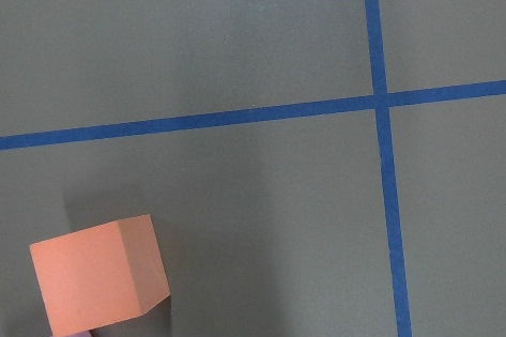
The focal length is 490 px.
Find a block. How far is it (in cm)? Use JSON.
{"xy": [101, 274], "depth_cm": 31.0}
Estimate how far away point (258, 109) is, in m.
0.365
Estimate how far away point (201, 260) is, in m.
0.368
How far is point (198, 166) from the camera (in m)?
0.368
